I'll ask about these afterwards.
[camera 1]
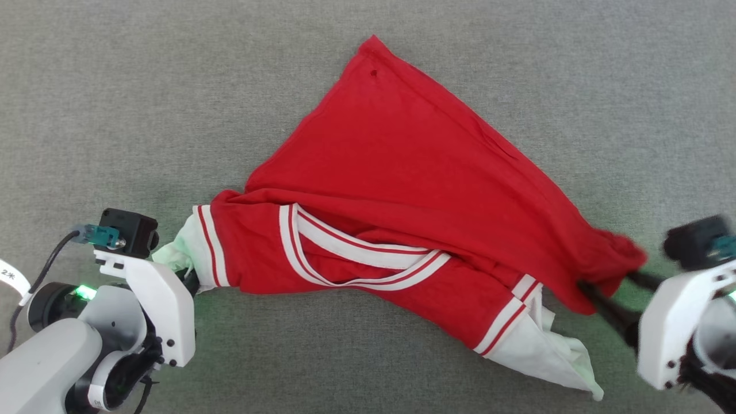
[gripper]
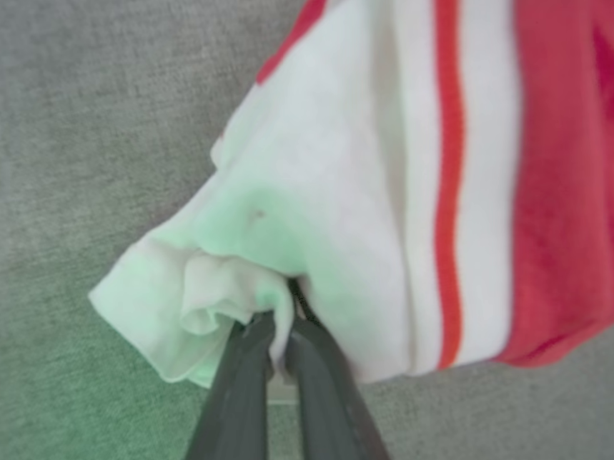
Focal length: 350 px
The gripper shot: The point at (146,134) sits 90 mm from the camera.
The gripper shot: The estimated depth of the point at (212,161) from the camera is 92 mm.
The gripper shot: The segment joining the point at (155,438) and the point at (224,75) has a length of 102 mm.
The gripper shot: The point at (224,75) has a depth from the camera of 93 mm.
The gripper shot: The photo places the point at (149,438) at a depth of 95 mm.
